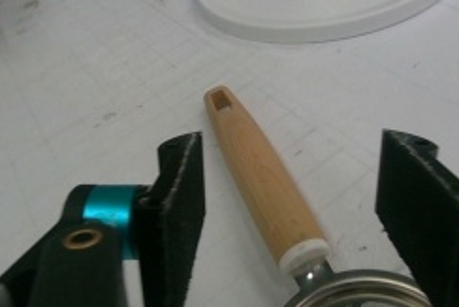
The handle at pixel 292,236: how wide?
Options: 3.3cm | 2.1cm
2.1cm
